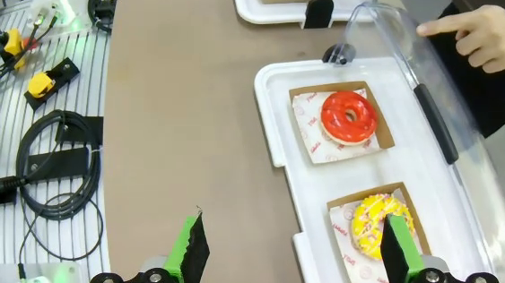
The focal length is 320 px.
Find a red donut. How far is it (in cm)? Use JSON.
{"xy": [347, 115], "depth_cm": 50.9}
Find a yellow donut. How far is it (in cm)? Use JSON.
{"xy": [368, 220], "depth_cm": 42.3}
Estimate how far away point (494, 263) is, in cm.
29.7
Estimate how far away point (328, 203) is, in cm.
43.0
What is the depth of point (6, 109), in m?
0.58
